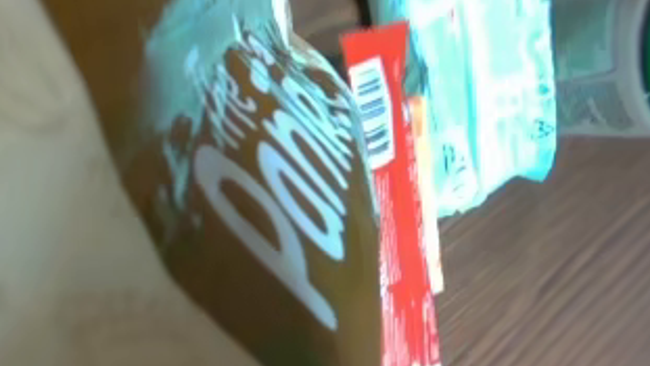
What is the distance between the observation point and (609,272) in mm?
379

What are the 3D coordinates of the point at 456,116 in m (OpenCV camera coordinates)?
(0.046, -0.024, 0.262)

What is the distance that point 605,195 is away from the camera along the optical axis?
14.53 inches

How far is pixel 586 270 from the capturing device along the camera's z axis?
0.366 metres

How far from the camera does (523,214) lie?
32.9 cm

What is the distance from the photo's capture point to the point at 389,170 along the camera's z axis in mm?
223

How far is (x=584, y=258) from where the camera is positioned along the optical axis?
363 millimetres

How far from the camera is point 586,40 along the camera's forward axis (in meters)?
0.276

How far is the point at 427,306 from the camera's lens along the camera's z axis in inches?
9.76

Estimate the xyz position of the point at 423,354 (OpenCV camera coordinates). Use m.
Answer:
(0.034, 0.062, 0.251)

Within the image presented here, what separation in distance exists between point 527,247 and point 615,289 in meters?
0.082

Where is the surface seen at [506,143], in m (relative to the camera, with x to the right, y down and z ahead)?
(0.069, -0.015, 0.284)

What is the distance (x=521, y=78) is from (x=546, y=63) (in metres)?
0.013

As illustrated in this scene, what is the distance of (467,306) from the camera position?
311 millimetres

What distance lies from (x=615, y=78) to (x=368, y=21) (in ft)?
0.299

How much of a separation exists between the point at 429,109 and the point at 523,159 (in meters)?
0.064
